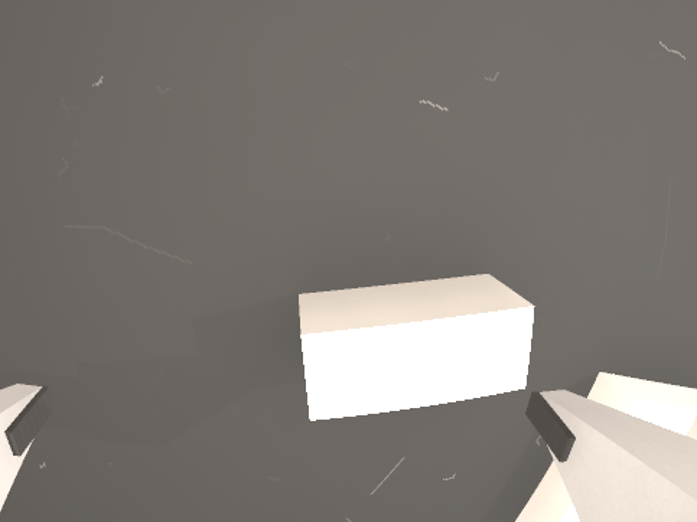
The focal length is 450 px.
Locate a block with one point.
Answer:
(413, 345)

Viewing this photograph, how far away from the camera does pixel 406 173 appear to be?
134 mm

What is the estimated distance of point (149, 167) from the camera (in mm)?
124

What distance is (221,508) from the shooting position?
0.520 feet

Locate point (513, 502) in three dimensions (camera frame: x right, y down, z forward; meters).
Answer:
(0.079, 0.109, 0.178)

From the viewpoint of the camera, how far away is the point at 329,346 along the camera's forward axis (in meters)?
0.111

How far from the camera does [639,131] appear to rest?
141 mm

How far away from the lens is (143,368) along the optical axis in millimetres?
139

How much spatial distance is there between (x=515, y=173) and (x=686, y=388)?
15.1 centimetres

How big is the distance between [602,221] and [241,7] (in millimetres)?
141

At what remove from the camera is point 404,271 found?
142mm

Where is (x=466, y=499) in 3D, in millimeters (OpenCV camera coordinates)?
(54, 103, 173)

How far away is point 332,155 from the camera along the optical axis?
130 mm
